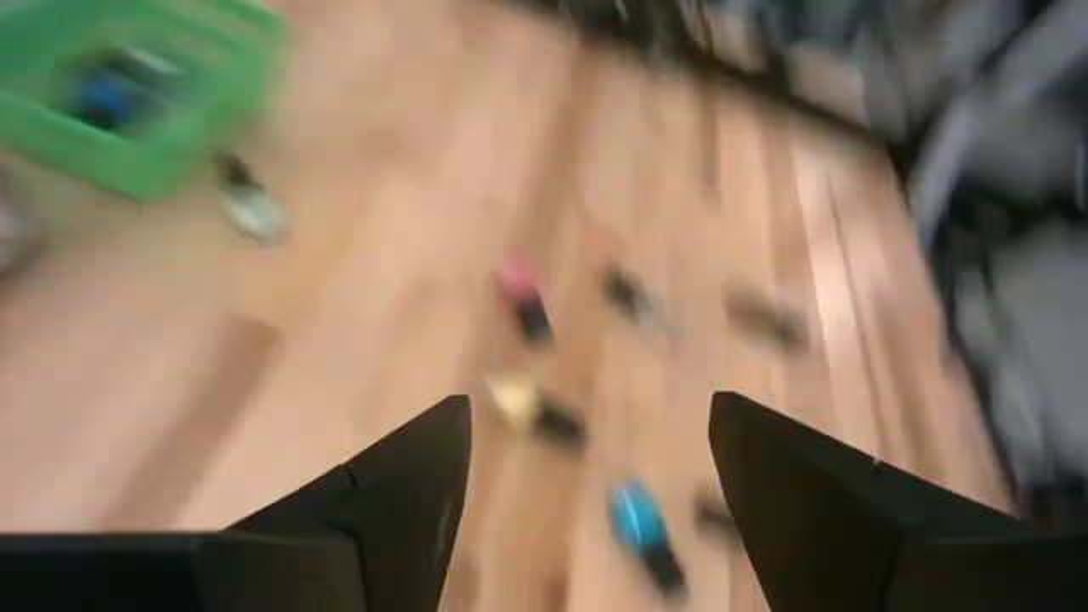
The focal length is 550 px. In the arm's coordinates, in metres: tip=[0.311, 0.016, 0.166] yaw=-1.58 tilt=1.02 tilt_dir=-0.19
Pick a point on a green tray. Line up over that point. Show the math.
Green tray: at (221, 36)
Going straight down, the gripper lands at: (462, 582)
Gap right in the picture: about -0.194 m
Gap up in the picture: about 0.309 m
Picture right, in the arm's axes = (cos(yaw), sin(yaw)) = (cos(-1.58), sin(-1.58)) = (-0.009, -1.000)
Picture up, in the arm's axes = (-sin(yaw), cos(yaw)) = (1.000, -0.009)
Move = gap right * picture right + gap up * picture up = -0.194 * (-0.009, -1.000) + 0.309 * (1.000, -0.009) = (0.311, 0.191) m
Target = tip + move = (0.311, 0.016) + (0.311, 0.191) = (0.622, 0.207) m
Distance to move = sqrt(0.311^2 + 0.191^2) = 0.365 m
Lined up to begin with (within 0.02 m)? 0.365 >= 0.02, so no
